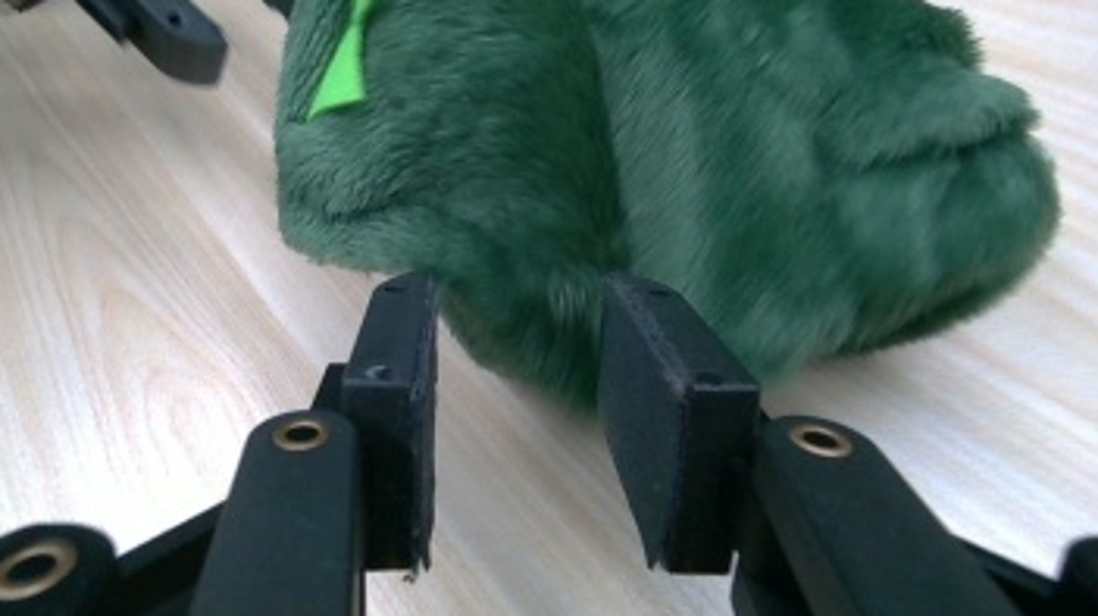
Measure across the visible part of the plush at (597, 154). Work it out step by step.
Actual size ~ 13.3 cm
Edges: (276, 154), (1046, 154)
Size in the image = 1046 - 276 = 770 px
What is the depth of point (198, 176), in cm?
23.4
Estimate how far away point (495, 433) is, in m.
0.164
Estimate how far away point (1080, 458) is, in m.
0.140
